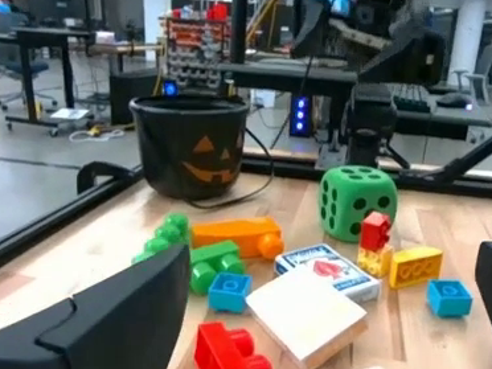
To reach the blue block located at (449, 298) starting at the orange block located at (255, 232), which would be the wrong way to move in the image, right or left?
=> left
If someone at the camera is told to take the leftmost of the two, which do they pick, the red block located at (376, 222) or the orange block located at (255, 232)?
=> the orange block
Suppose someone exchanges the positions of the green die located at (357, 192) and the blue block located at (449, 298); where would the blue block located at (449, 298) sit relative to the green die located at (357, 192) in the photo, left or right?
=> left
